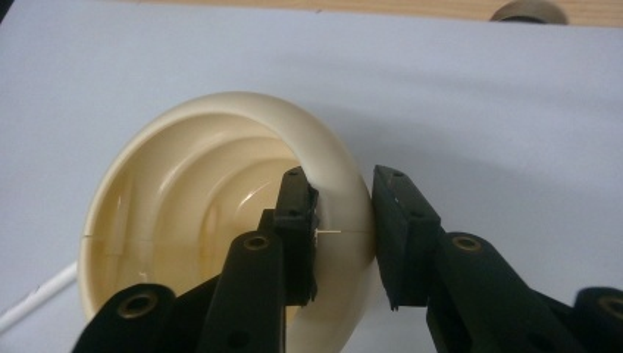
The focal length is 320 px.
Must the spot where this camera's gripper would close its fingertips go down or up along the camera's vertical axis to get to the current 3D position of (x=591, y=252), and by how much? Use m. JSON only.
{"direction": "down", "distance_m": 0.034}

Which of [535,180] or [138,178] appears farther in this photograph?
[535,180]

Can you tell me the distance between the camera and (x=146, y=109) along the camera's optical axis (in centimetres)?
28.2

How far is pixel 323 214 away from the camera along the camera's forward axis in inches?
3.14

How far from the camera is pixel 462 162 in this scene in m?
0.198

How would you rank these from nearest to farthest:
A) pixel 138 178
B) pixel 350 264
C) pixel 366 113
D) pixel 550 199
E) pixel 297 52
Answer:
pixel 350 264
pixel 138 178
pixel 550 199
pixel 366 113
pixel 297 52

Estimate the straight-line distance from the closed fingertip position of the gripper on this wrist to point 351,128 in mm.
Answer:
120

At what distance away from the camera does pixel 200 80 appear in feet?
0.899

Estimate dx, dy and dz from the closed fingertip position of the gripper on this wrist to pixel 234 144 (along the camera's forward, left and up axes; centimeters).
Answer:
(0.6, 3.7, 1.8)

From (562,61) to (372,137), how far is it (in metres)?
0.125

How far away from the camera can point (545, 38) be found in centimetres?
20.4

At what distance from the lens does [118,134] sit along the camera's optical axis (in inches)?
11.15

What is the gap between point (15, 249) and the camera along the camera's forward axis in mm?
280

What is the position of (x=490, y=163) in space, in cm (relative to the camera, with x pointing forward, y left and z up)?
(19.3, -10.9, 0.7)

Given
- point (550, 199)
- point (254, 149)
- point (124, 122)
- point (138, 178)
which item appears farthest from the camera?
point (124, 122)

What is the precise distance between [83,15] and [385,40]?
1.084 ft

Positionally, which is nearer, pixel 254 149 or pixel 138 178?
pixel 138 178

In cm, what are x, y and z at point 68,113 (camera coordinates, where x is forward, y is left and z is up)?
(30.8, 23.6, 6.0)

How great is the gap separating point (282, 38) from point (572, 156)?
0.216m

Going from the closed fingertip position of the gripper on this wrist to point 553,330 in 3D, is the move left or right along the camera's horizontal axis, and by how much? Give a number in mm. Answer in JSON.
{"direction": "right", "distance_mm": 26}

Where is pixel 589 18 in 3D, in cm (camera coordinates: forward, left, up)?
(22.1, -19.4, 11.0)

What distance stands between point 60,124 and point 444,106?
34.4cm

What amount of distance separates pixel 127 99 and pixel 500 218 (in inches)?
12.35

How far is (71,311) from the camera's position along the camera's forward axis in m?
0.247

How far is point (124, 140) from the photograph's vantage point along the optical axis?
10.99 inches

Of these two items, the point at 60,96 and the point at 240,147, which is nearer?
the point at 240,147

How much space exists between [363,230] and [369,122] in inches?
5.95
